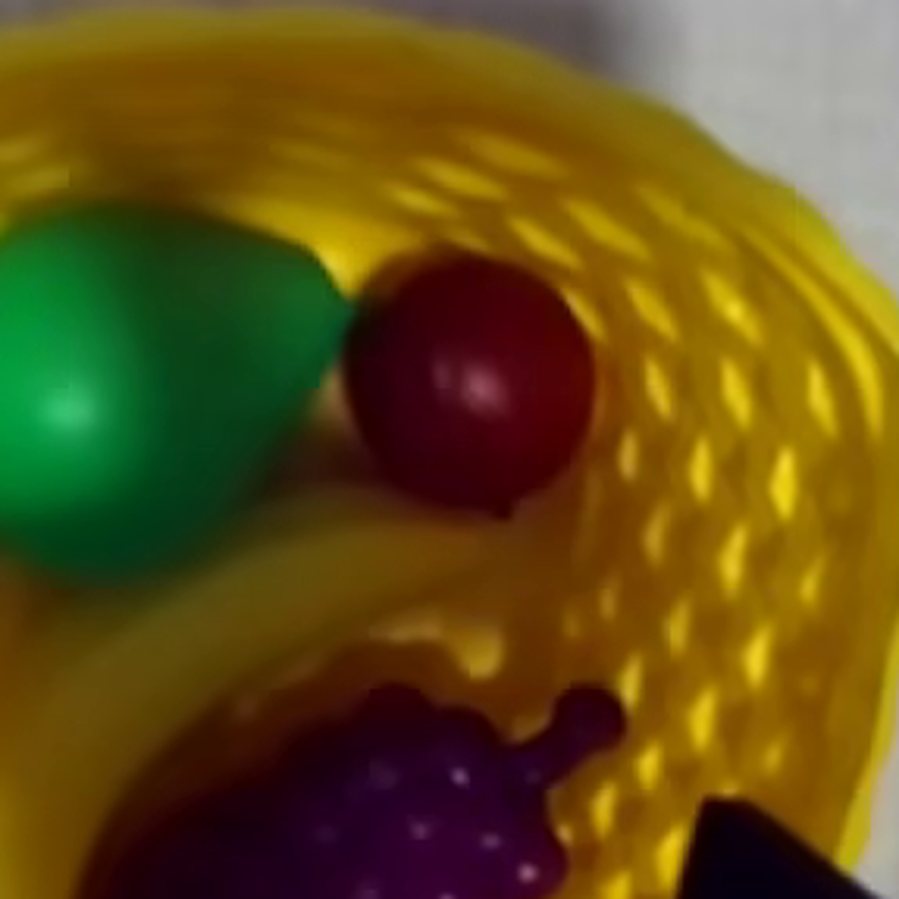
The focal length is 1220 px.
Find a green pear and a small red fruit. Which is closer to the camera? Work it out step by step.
Green pear: pixel (101, 380), depth ≈ 18.7 cm
Small red fruit: pixel (468, 380), depth ≈ 21.2 cm
Compare the depths: 18.7 < 21.2
Closer to the camera: green pear
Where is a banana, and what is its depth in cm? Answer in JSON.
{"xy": [117, 693], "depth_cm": 22.6}
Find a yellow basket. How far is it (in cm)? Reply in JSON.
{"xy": [831, 490], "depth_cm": 18.8}
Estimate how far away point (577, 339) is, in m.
0.216
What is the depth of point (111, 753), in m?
0.228
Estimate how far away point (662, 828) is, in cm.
22.6
